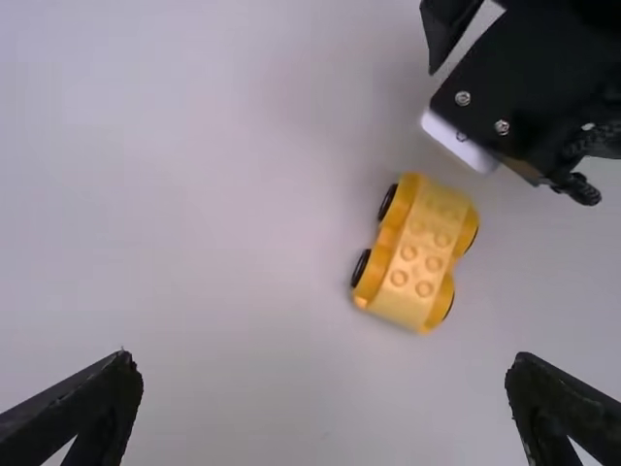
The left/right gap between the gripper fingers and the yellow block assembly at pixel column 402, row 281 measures 4.8 cm to the right.
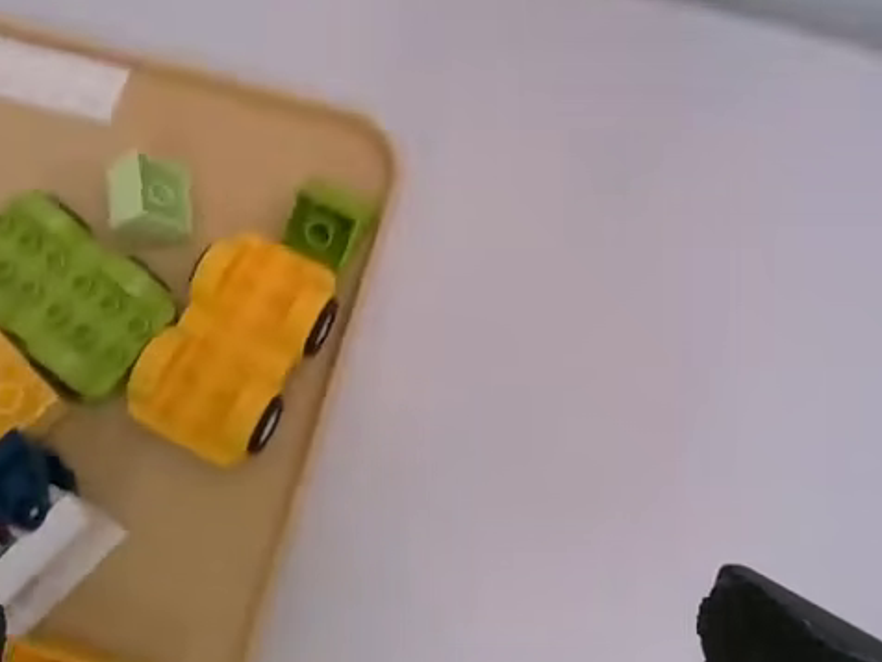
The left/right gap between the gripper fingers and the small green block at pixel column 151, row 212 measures 8.5 cm to the left.
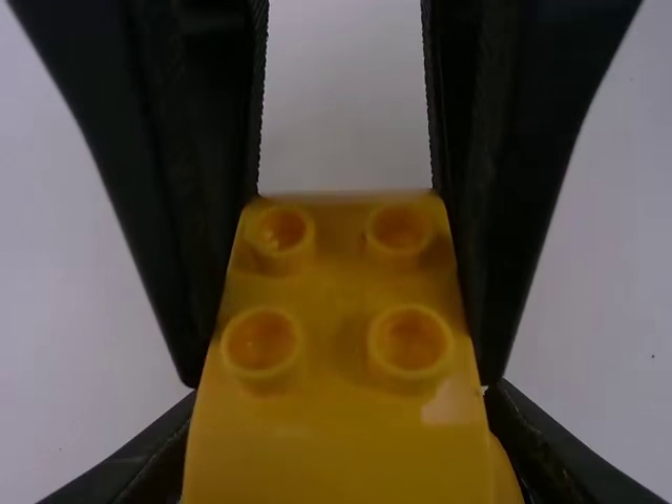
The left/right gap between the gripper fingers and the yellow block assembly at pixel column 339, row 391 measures 0.1 cm to the left.
